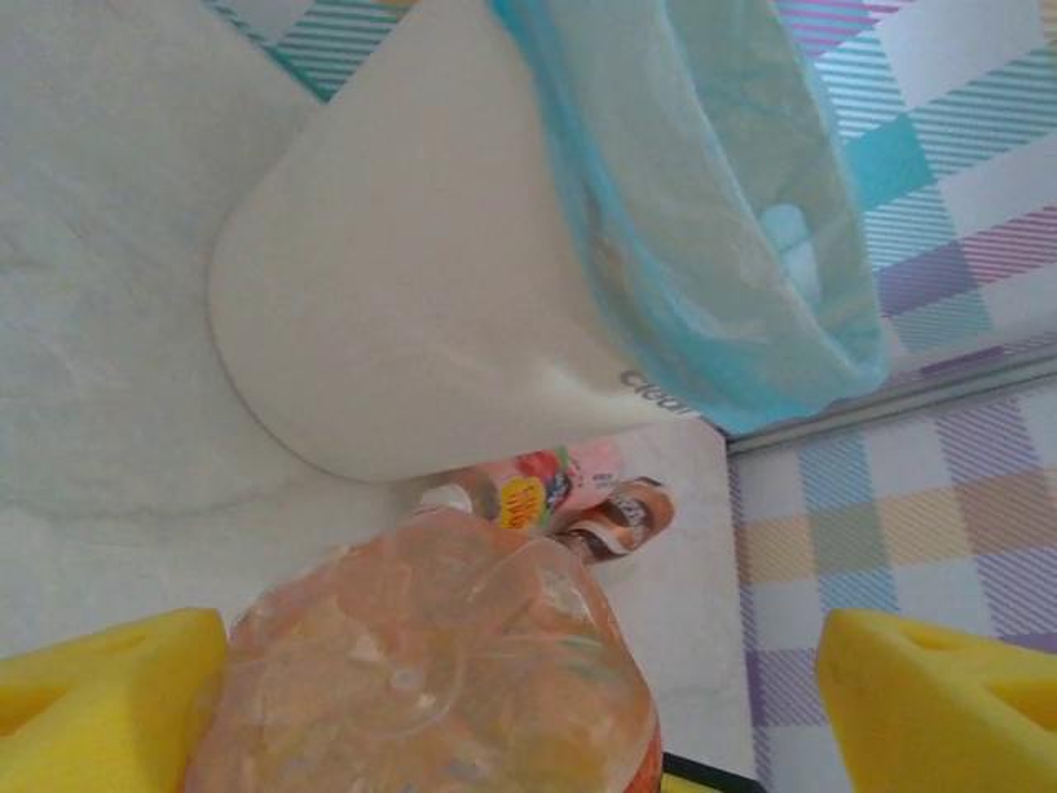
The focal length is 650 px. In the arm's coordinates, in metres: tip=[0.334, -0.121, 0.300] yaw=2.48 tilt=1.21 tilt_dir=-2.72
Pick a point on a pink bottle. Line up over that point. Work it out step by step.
Pink bottle: pixel (519, 494)
Where the gripper would land: (521, 644)
Error right in the picture ≈ 0.246 m
Error up in the picture ≈ 0.148 m
Picture right, in the arm's axes = (cos(yaw), sin(yaw)) = (cos(2.48), sin(2.48)) = (-0.789, 0.614)
Picture up, in the arm's axes = (-sin(yaw), cos(yaw)) = (-0.614, -0.789)
Move = error right × picture right + error up × picture up = 0.246 × (-0.789, 0.614) + 0.148 × (-0.614, -0.789) = (-0.285, 0.034) m
Goal = tip + move = (0.334, -0.121) + (-0.285, 0.034) = (0.049, -0.087) m
Distance to move = √((-0.285)² + 0.034²) = 0.287 m
Lined up to begin with (within 0.02 m)? 0.287 ≥ 0.02, so no
